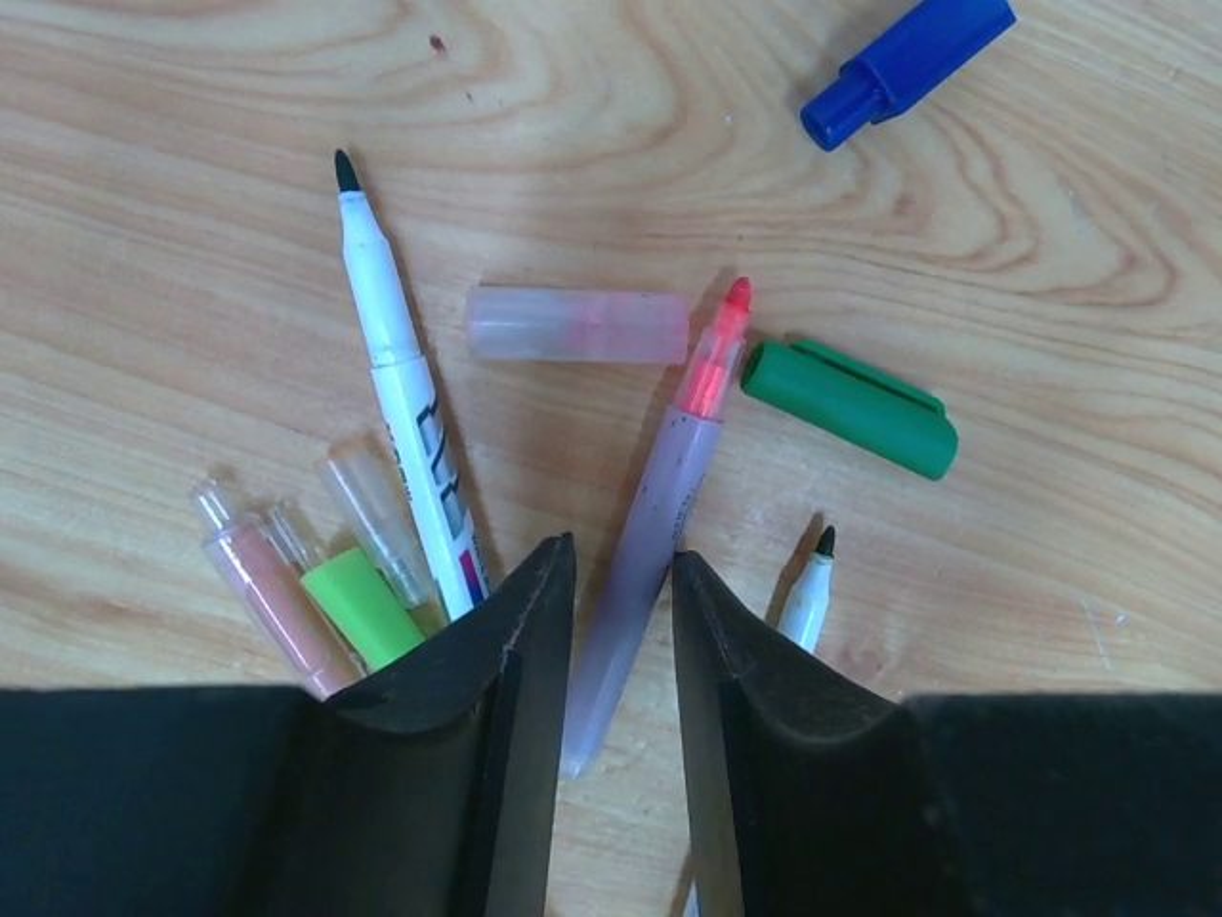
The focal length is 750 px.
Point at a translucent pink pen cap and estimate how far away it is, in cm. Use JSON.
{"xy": [516, 323], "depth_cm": 13.2}
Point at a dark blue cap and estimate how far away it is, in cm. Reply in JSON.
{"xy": [940, 37], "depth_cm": 11.6}
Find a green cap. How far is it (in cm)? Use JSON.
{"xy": [808, 381], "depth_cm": 13.5}
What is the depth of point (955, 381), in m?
0.145
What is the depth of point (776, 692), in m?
0.077
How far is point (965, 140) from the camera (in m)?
0.133
